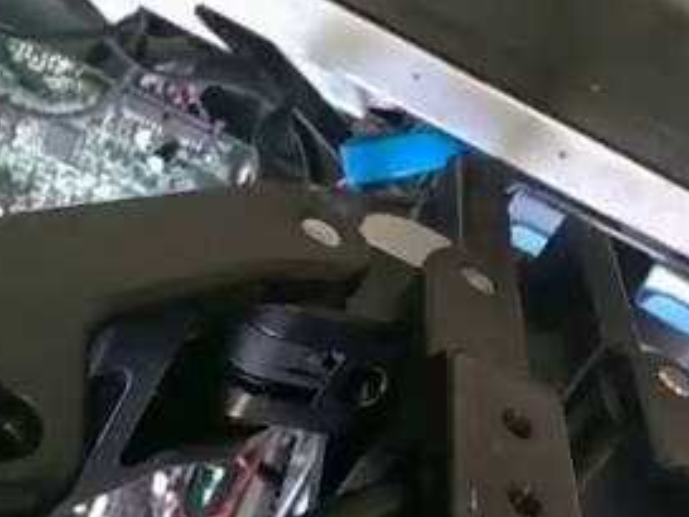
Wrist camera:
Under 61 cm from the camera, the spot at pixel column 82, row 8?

Yep

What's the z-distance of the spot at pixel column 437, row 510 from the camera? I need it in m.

0.082 m

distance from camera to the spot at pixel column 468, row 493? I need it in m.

0.082 m

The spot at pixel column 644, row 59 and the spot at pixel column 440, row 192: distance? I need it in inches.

1.6 in

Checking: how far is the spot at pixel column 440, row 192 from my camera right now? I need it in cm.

15.5 cm

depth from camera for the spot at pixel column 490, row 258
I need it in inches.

5.2 in

